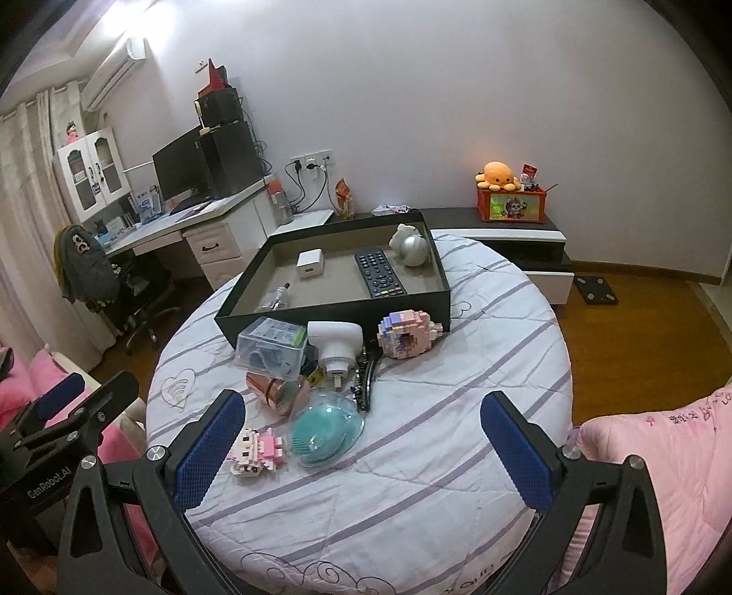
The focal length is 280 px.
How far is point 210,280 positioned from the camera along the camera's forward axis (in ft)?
4.440

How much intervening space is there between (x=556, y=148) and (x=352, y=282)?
1.436 meters

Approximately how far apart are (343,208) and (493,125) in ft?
2.996

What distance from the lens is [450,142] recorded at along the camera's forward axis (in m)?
1.164

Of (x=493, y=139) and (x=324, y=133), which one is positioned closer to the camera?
(x=493, y=139)

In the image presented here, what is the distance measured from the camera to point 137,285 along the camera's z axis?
4.805 ft

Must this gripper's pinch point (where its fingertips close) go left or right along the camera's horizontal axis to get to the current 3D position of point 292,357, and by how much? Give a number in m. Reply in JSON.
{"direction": "left", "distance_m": 0.058}

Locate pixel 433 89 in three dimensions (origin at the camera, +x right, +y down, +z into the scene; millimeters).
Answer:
(349, -1072, 1001)

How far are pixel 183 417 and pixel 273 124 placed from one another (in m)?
1.545

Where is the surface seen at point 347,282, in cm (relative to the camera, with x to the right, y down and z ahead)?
(-2.1, -4.7, 41.7)

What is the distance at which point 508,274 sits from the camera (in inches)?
14.08

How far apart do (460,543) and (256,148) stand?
5.819 ft

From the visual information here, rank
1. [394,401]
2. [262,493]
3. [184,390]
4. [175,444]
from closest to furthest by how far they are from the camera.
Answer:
[175,444], [262,493], [394,401], [184,390]

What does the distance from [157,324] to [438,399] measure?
2.327 m

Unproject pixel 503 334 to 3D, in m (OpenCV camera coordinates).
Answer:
(0.157, 0.022, 0.281)

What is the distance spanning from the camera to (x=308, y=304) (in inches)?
15.48

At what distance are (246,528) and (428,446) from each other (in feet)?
0.557

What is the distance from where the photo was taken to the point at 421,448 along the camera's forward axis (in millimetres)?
208

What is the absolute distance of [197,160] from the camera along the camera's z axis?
1274mm

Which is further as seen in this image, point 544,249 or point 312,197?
point 312,197

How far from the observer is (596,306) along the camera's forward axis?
1.138 meters

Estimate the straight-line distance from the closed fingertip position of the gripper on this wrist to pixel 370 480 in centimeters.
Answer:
11.4

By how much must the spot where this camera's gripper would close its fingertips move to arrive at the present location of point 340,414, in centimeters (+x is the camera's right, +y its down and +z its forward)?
(-1.8, 4.9, 10.0)

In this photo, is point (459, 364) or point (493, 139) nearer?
point (459, 364)

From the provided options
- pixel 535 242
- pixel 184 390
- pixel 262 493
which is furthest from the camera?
pixel 535 242

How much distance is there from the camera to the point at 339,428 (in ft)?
0.717

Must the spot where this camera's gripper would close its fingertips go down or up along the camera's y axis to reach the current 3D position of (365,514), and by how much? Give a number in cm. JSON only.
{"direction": "down", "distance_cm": 11.2}
